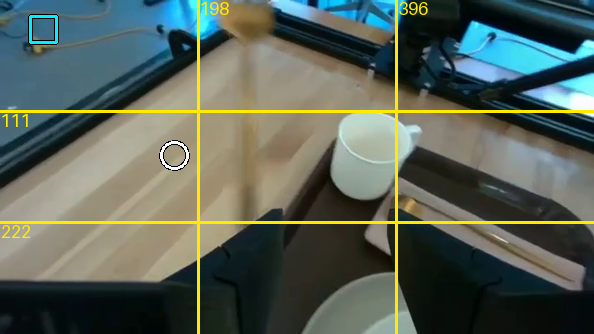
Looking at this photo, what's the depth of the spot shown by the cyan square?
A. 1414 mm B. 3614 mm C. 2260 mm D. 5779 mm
C. 2260 mm
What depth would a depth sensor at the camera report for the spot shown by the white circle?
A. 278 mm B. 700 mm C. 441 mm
C. 441 mm
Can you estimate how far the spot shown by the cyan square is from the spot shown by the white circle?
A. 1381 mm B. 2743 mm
B. 2743 mm
